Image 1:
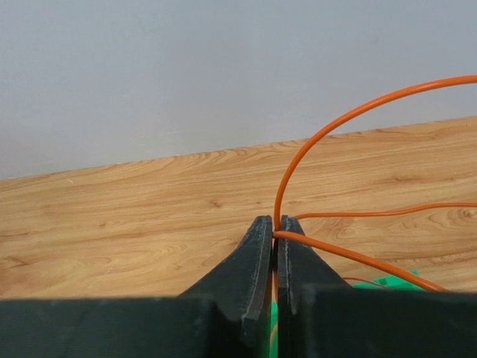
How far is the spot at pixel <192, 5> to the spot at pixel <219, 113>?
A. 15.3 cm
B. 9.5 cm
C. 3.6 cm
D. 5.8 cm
A.
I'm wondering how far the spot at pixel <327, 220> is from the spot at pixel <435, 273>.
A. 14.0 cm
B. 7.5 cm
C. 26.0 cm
A.
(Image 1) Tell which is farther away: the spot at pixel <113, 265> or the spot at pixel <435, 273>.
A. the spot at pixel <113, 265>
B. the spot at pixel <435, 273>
A.
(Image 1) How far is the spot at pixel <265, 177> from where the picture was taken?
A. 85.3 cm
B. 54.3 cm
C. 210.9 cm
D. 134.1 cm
B.
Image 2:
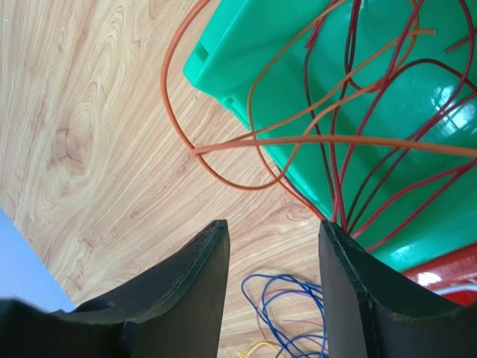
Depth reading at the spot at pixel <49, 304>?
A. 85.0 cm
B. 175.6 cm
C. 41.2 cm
A.
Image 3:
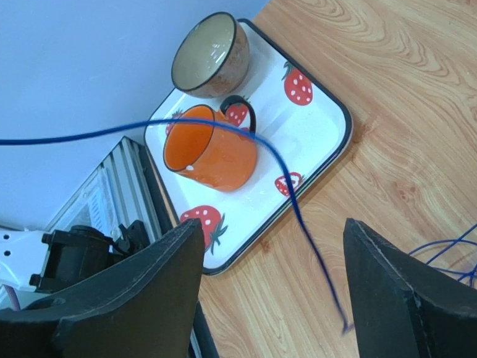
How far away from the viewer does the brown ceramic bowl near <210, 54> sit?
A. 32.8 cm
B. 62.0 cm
B.
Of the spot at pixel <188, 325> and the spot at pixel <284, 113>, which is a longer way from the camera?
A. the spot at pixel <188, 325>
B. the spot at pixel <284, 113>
B.
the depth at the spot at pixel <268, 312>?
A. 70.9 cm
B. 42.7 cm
B.
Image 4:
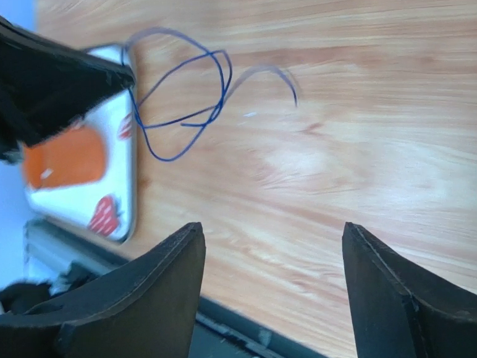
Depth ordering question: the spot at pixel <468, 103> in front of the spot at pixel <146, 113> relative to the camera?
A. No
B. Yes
B.
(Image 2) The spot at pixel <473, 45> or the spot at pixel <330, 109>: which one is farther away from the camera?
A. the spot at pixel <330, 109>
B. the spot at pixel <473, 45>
A.
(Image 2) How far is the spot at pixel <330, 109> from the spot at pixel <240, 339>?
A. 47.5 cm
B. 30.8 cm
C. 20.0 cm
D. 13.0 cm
B.
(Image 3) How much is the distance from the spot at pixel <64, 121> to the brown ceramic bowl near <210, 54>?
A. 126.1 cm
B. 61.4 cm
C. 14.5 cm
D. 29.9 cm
D.
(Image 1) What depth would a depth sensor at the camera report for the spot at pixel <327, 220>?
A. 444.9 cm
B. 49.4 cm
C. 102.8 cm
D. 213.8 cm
B.
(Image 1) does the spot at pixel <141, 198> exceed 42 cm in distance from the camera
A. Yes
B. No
A.
